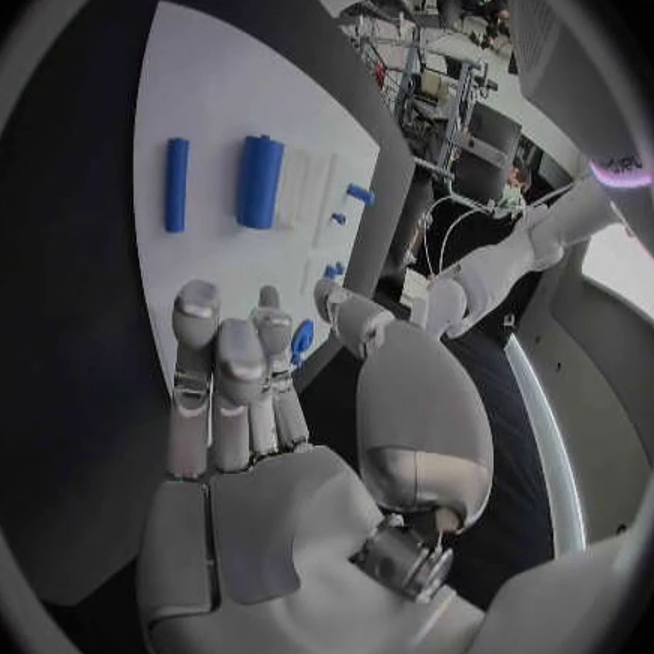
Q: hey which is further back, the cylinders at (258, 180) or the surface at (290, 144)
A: surface at (290, 144)
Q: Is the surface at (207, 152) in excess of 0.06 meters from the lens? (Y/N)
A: Y
